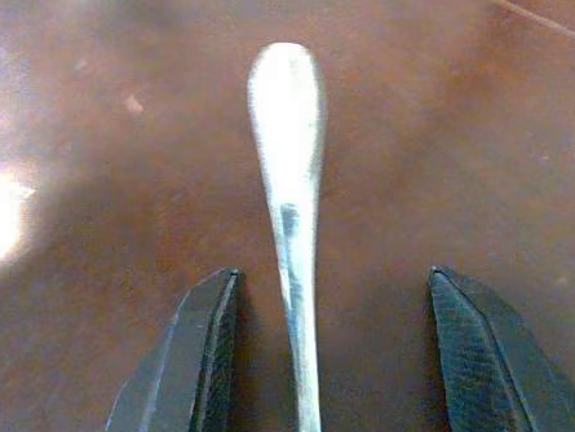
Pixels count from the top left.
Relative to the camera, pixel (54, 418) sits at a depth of 9 centimeters.
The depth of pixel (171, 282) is 11 centimeters.
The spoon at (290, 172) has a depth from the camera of 12 centimeters.
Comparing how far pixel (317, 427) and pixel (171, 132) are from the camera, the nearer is pixel (317, 427).
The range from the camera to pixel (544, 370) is 7 centimeters.
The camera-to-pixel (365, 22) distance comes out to 15 centimeters.
